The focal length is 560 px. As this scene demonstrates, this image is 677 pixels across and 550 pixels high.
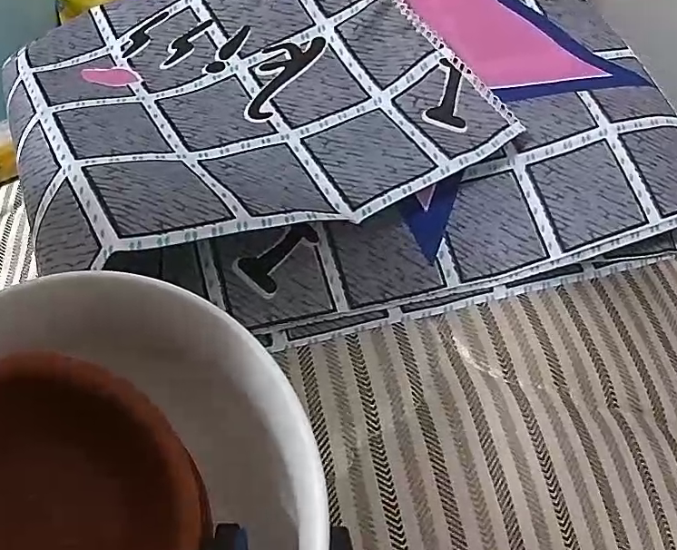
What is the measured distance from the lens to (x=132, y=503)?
107 millimetres

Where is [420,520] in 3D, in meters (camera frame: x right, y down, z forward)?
(0.023, 0.065, 0.140)

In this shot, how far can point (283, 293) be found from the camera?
181 mm

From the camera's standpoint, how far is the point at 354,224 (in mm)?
196

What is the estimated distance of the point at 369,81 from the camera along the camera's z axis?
21.1 cm

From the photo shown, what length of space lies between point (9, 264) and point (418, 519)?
0.200 meters

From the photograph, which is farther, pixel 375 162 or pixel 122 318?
pixel 375 162

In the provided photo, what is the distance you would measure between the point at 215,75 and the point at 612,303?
0.565ft

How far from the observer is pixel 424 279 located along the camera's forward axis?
19.0cm

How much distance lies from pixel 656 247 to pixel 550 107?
66 mm

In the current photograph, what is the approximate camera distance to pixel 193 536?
99 millimetres

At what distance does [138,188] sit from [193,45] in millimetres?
95

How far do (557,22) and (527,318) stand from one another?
13.6 cm

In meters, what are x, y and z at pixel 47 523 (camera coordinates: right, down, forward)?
(-0.065, 0.053, 0.103)

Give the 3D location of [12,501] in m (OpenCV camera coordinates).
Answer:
(-0.073, 0.048, 0.102)

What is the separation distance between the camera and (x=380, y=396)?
0.166m

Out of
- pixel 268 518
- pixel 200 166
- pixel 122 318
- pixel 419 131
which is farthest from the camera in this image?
pixel 419 131

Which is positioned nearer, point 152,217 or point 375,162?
point 152,217

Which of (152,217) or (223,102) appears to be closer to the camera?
(152,217)

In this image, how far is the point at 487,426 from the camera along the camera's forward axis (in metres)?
0.158

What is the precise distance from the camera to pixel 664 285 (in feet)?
0.638

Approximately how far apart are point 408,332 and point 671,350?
0.318ft

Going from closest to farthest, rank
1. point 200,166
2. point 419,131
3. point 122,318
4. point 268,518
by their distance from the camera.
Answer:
point 268,518
point 122,318
point 200,166
point 419,131
